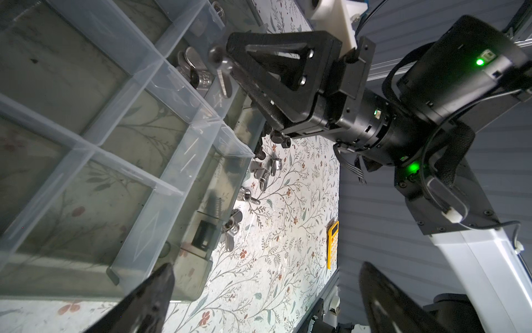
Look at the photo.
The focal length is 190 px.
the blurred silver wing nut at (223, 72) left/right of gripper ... left
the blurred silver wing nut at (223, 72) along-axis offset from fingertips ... 12cm
